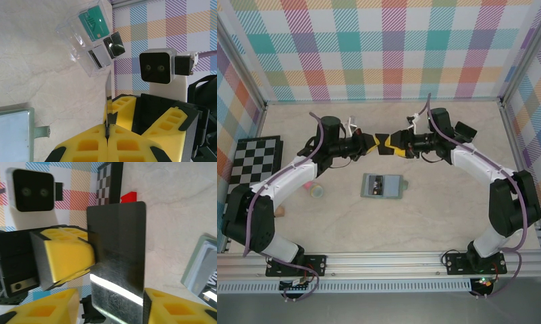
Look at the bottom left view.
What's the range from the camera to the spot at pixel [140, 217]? Around 73 millimeters.
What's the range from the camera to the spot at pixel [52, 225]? Around 173 millimeters.
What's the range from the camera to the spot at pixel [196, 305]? Around 67 millimeters.
